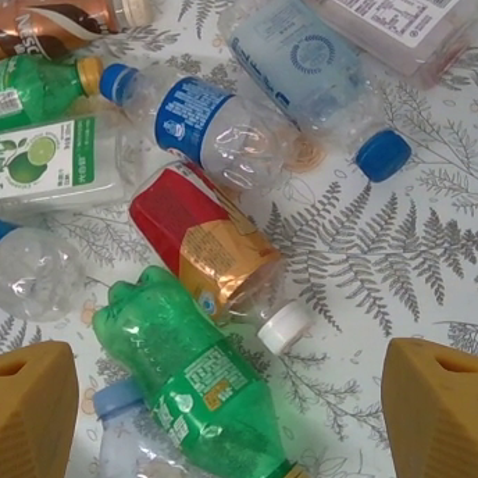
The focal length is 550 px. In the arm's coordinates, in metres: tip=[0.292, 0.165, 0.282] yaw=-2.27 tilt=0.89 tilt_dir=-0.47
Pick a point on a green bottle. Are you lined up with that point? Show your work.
Green bottle: pixel (207, 398)
Where the gripper would land if lowered straight down: (348, 389)
Gap right in the image ≈ -0.069 m
Gap up in the image ≈ -0.005 m
Image right, in the arm's axes = (cos(yaw), sin(yaw)) = (cos(-2.27), sin(-2.27)) = (-0.644, -0.765)
Image up, in the arm's axes = (-sin(yaw), cos(yaw)) = (0.765, -0.644)
Move = gap right × image right + gap up × image up = -0.069 × (-0.644, -0.765) + (-0.005) × (0.765, -0.644) = (0.041, 0.056) m
Goal = tip + move = (0.292, 0.165) + (0.041, 0.056) = (0.333, 0.221) m
Length of the move = √(0.041² + 0.056²) = 0.069 m
Lined up (within 0.02 m)? 0.069 ≥ 0.02, so no
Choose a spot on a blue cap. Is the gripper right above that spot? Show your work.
Blue cap: pixel (384, 154)
Where the gripper would land if lowered straight down: (348, 389)
Gap right in the image ≈ 0.037 m
Gap up in the image ≈ 0.132 m
Image right, in the arm's axes = (cos(yaw), sin(yaw)) = (cos(-2.27), sin(-2.27)) = (-0.644, -0.765)
Image up, in the arm's axes = (-sin(yaw), cos(yaw)) = (0.765, -0.644)
Move = gap right × image right + gap up × image up = 0.037 × (-0.644, -0.765) + 0.132 × (0.765, -0.644) = (0.077, -0.113) m
Goal = tip + move = (0.292, 0.165) + (0.077, -0.113) = (0.369, 0.052) m
Length of the move = √(0.077² + (-0.113)²) = 0.137 m
Lined up (within 0.02 m)? 0.137 ≥ 0.02, so no
